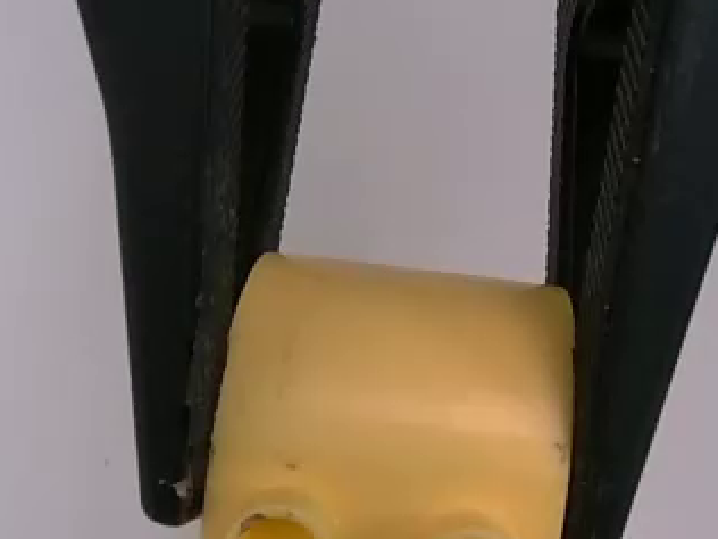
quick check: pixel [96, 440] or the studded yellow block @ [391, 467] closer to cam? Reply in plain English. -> Depth-wise, of pixel [96, 440] and the studded yellow block @ [391, 467], the nearer is the studded yellow block @ [391, 467].
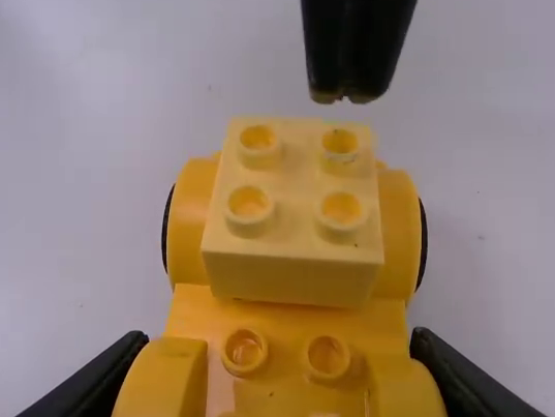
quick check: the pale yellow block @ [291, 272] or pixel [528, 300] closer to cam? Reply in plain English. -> Depth-wise, of the pale yellow block @ [291, 272] and pixel [528, 300], the nearer is the pale yellow block @ [291, 272].
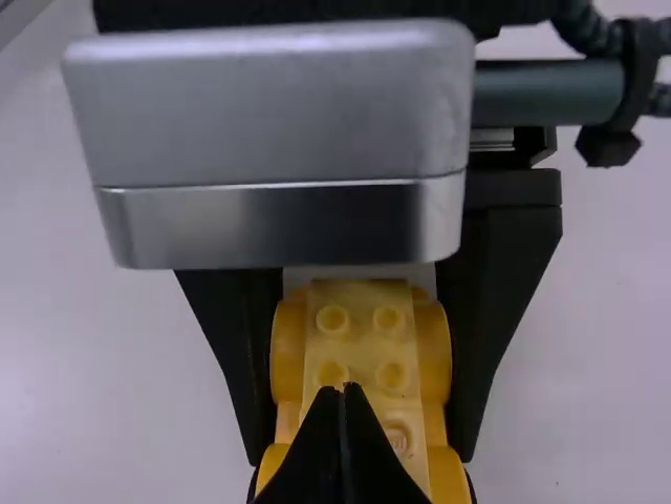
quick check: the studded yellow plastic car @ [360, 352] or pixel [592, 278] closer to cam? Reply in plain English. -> Depth-wise, of the studded yellow plastic car @ [360, 352] and pixel [592, 278], the nearer is the studded yellow plastic car @ [360, 352].
